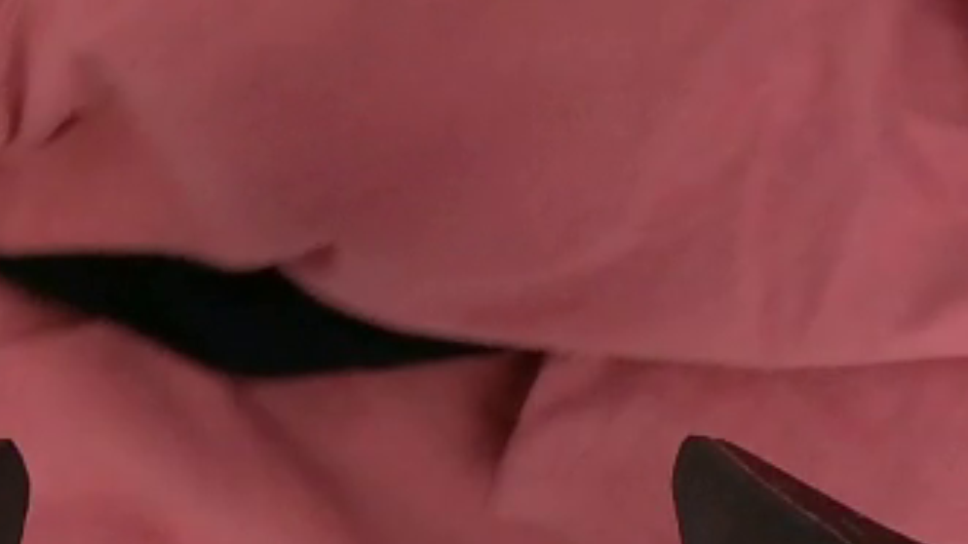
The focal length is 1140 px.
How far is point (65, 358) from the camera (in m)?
0.267
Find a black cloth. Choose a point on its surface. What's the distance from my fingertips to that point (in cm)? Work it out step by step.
Where the fingertips would meet: pixel (344, 474), depth: about 14.9 cm
Black cloth: pixel (238, 323), depth: about 27.6 cm
Ahead = object depth - fingertip depth = 27.6 - 14.9 = 12.7 cm
Right of the fingertips: about -2.7 cm
Down from the fingertips: about -2.2 cm
Distance = sqrt(ahead^2 + right^2 + down^2) = sqrt(12.7^2 + (-2.7)^2 + (-2.2)^2) = 13.2 cm
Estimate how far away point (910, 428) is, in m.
0.246
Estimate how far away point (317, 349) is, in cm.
27.5
